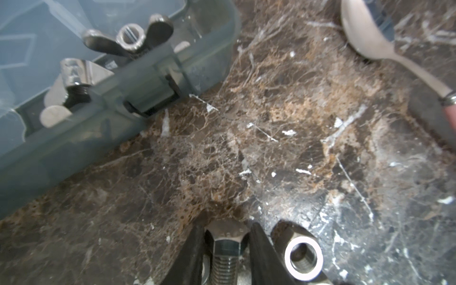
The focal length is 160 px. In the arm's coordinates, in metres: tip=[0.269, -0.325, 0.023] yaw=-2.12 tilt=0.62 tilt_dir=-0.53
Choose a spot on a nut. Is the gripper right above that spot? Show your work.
Nut: pixel (298, 248)
Where the gripper would land: (225, 234)
Offset right in the picture: about 0.048 m
Offset up in the picture: about -0.014 m
Picture right, in the arm's axes = (cos(yaw), sin(yaw)) = (cos(-2.12), sin(-2.12)) = (-0.522, -0.853)
Picture up, in the arm's axes = (-sin(yaw), cos(yaw)) = (0.853, -0.522)
Move = offset right * picture right + offset up * picture up = 0.048 * (-0.522, -0.853) + (-0.014) * (0.853, -0.522) = (-0.037, -0.034) m
New position = tip + move = (0.269, -0.325) + (-0.037, -0.034) = (0.232, -0.359) m
Length of the move = sqrt((-0.037)^2 + (-0.034)^2) = 0.050 m
Lined up (within 0.02 m)? 0.050 >= 0.02, so no
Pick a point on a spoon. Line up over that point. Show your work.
Spoon: pixel (369, 43)
Where the gripper would land: (225, 234)
Offset right in the picture: about 0.101 m
Offset up in the picture: about 0.115 m
Picture right, in the arm's axes = (cos(yaw), sin(yaw)) = (cos(-2.12), sin(-2.12)) = (-0.522, -0.853)
Picture up, in the arm's axes = (-sin(yaw), cos(yaw)) = (0.853, -0.522)
Move = offset right * picture right + offset up * picture up = 0.101 * (-0.522, -0.853) + 0.115 * (0.853, -0.522) = (0.045, -0.146) m
New position = tip + move = (0.269, -0.325) + (0.045, -0.146) = (0.314, -0.471) m
Length of the move = sqrt(0.045^2 + (-0.146)^2) = 0.153 m
Already lined up (within 0.02 m)? 0.153 >= 0.02, so no
